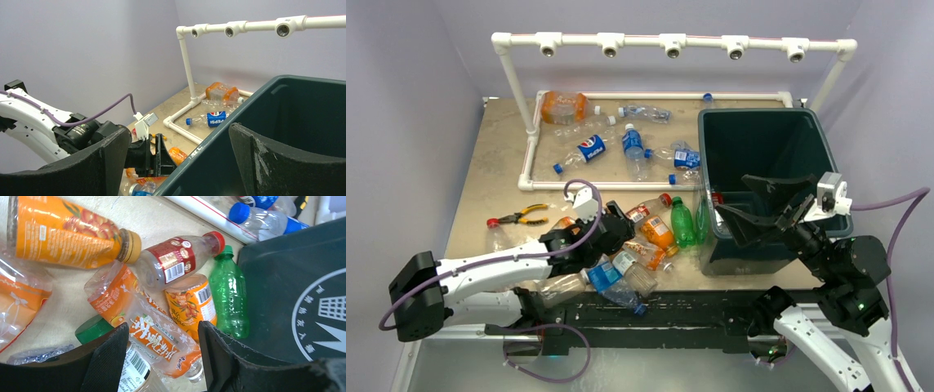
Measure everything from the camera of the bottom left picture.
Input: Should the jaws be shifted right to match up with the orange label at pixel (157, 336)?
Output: no
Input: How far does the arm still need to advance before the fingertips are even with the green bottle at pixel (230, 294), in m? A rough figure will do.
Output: 0.11 m from the fingertips.
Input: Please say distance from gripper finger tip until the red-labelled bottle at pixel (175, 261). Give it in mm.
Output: 97 mm from the fingertips.
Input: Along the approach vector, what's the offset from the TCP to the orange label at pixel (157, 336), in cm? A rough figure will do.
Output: That'd be 2 cm.
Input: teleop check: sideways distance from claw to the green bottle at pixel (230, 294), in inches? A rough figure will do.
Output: 4 in right to line up with the green bottle at pixel (230, 294).
